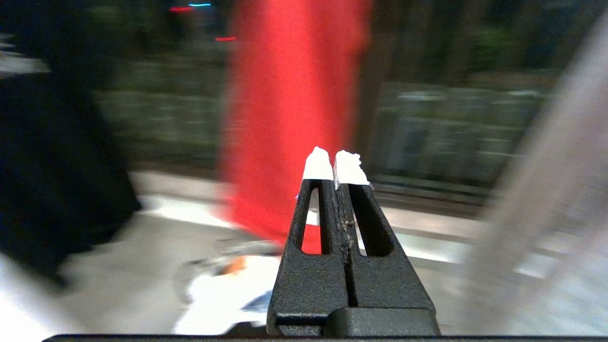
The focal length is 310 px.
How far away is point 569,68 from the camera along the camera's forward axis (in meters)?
0.812

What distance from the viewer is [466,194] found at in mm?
1143

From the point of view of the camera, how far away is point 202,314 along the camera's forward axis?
0.868m

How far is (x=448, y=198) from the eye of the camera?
114.3cm
